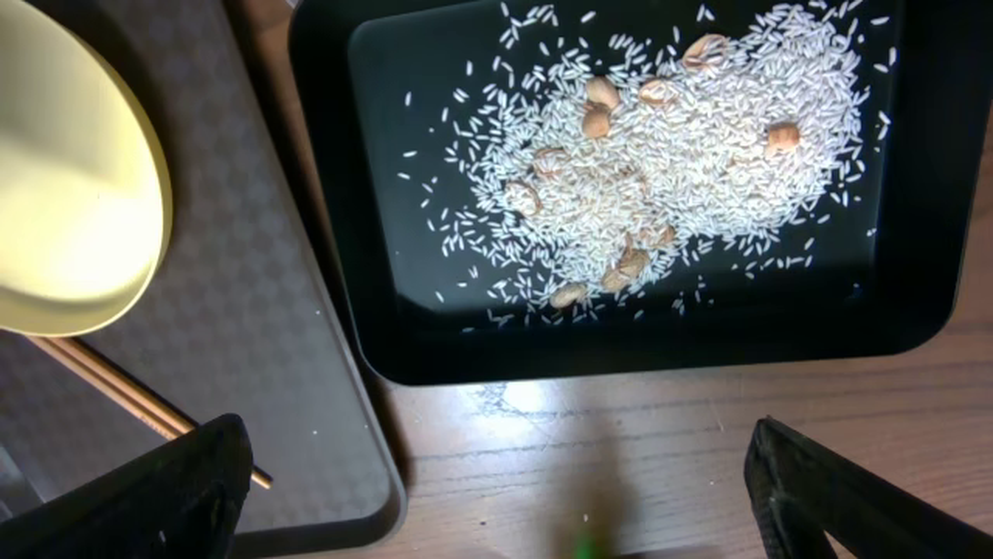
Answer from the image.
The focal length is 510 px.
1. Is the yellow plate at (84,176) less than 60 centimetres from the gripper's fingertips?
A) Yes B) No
A
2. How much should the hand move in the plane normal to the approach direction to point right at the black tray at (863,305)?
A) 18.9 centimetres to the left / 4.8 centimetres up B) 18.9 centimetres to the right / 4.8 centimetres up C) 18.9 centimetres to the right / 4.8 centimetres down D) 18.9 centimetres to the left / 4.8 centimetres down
C
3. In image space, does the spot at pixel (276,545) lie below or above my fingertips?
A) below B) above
A
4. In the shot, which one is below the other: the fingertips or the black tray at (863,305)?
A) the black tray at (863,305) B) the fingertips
B
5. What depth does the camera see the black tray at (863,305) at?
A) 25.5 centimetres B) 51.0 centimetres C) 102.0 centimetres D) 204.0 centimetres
A
